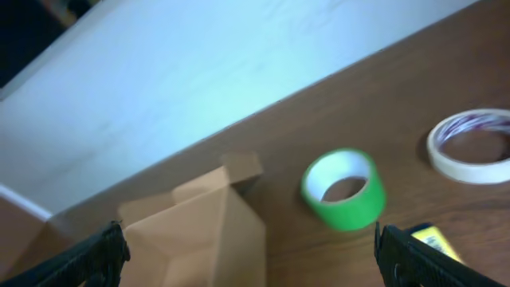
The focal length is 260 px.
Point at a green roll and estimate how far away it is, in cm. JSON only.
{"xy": [349, 214], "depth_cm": 28.7}
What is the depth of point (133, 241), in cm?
39.0
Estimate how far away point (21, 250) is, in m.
0.852
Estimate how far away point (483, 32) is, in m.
0.431
